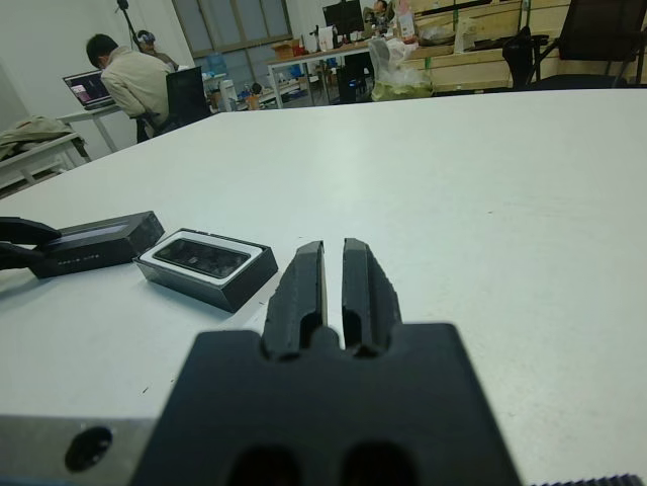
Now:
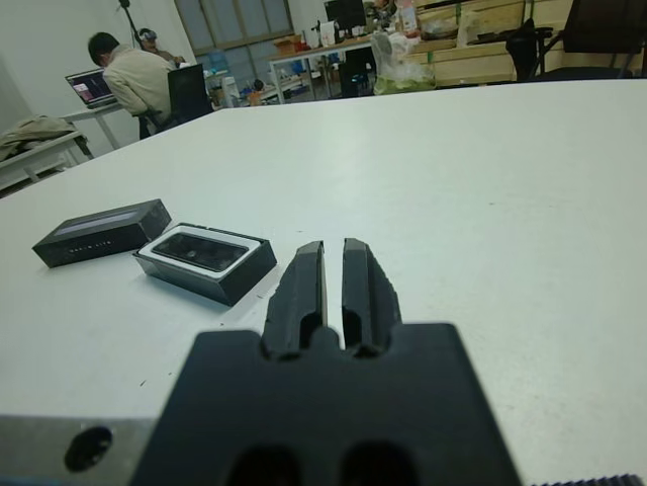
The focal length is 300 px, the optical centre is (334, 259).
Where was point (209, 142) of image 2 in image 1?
[209, 146]
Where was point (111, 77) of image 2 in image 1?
[109, 79]
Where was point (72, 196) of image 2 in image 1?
[70, 200]
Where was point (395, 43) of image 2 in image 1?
[393, 48]
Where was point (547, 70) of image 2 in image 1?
[543, 77]
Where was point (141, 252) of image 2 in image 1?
[142, 258]
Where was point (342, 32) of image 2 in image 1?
[340, 37]
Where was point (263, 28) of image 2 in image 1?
[261, 32]
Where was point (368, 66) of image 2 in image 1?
[366, 71]
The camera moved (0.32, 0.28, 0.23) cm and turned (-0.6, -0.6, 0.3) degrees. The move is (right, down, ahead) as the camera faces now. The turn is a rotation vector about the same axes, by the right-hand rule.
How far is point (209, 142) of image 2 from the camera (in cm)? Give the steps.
Same point in image 1: (209, 146)
Lens distortion: small
Corrected for the turn = (209, 146) rotated by (0.6, 0.6, -0.3) degrees = (212, 144)
Disparity in x = 212 − 209 = 3 px, too small to triangulate
Depth by eye ≈ 59.5 cm
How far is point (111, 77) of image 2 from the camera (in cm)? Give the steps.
Same point in image 1: (109, 79)
Lens distortion: small
Corrected for the turn = (109, 79) rotated by (0.6, 0.6, -0.3) degrees = (112, 77)
Disparity in x = 112 − 111 = 1 px, too small to triangulate
Depth by eye ≈ 179.4 cm
